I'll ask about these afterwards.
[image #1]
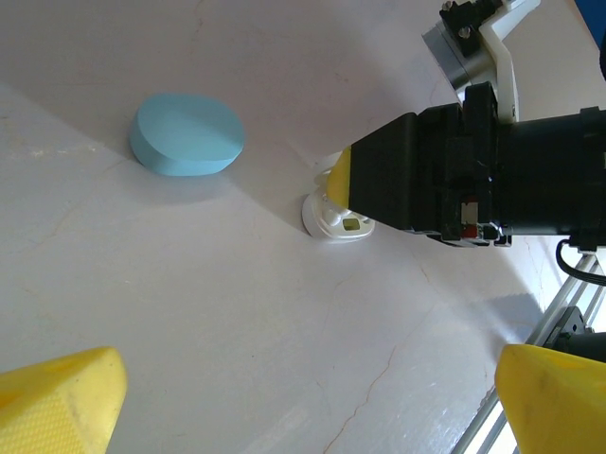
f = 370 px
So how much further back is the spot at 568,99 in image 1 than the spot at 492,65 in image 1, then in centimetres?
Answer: Approx. 42.6 cm.
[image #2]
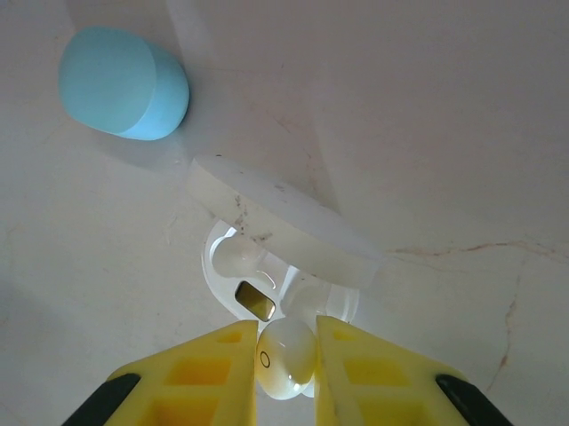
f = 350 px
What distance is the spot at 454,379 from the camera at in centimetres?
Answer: Approx. 6.2 cm.
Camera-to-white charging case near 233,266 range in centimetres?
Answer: Approx. 12.2 cm.
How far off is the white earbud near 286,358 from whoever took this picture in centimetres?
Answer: Approx. 8.1 cm.
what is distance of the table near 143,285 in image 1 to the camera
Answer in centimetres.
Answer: Approx. 17.8 cm.
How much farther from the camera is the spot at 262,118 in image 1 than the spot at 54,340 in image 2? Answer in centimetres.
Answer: 6.8 cm.
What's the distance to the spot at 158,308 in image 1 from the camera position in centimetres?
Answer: Approx. 17.8 cm.
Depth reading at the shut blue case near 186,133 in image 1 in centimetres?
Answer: Approx. 19.0 cm.
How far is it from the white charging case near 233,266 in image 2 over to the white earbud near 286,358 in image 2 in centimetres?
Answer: Approx. 4.7 cm.
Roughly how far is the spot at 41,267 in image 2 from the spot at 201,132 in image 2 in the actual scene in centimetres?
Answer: Approx. 13.2 cm.
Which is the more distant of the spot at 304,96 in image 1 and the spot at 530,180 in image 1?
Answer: The spot at 304,96 in image 1.
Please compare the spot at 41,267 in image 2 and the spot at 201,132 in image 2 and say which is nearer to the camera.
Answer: The spot at 201,132 in image 2.
